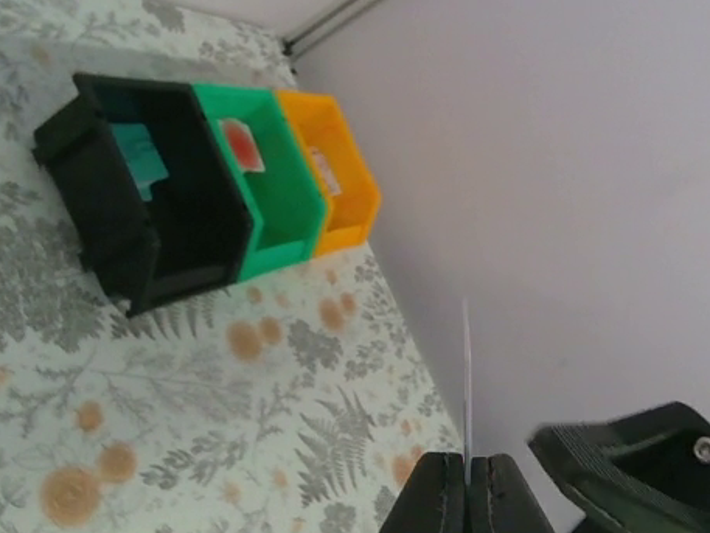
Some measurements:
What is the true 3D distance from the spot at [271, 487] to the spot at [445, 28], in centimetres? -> 61.5 centimetres
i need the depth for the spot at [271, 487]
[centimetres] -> 61.7 centimetres
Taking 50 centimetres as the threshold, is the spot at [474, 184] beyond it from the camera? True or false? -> True
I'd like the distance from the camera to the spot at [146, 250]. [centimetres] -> 52.2 centimetres
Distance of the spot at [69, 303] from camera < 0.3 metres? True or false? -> False
